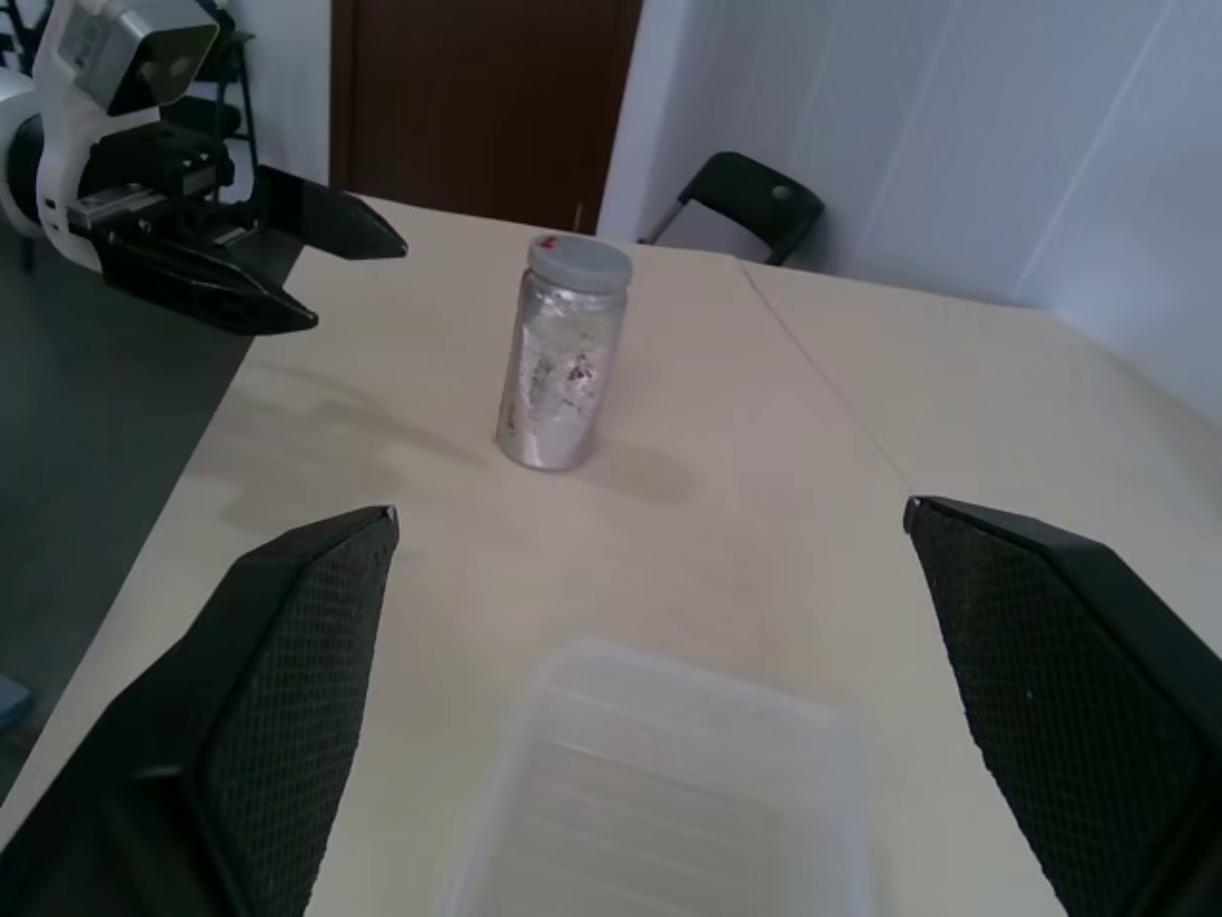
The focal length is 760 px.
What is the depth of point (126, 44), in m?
0.240
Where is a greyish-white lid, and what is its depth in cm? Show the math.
Pixel: (583, 266)
Endpoints: (529, 248), (630, 279)
Apparent size = √((630 - 529)² + (279 - 248)²) = 106 px
Real size ≈ 4.7 cm
Distance from the camera = focal length × real size / apparent size = 760 × 4.7 / 106 = 33.7 cm
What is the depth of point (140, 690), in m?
0.060
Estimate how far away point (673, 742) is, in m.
0.259
